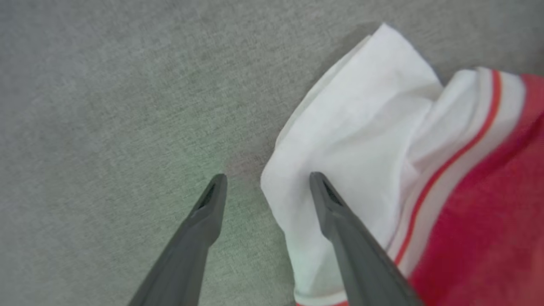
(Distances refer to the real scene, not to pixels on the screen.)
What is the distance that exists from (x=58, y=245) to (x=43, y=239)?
13mm

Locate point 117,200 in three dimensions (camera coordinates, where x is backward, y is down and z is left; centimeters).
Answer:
(-12.9, 3.4, 9.8)

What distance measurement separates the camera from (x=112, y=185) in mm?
127

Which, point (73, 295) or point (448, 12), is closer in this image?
point (448, 12)

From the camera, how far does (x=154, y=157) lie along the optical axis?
4.81 inches

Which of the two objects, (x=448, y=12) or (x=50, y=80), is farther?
(x=50, y=80)

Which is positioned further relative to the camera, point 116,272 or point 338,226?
point 116,272

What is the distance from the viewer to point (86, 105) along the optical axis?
12.0 cm

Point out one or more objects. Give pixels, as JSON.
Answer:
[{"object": "bunched white sleeve", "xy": [361, 128]}]

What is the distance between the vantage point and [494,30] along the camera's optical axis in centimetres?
9.8

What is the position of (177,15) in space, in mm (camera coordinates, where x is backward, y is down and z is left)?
(-108, -70, 50)

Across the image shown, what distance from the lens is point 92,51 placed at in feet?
0.376

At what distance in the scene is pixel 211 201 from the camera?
0.084 metres

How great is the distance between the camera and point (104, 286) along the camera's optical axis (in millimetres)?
145

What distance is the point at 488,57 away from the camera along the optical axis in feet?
0.330

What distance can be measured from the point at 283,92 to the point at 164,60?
6.7 cm

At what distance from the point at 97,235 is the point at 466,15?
0.253 meters

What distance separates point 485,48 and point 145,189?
20.4cm
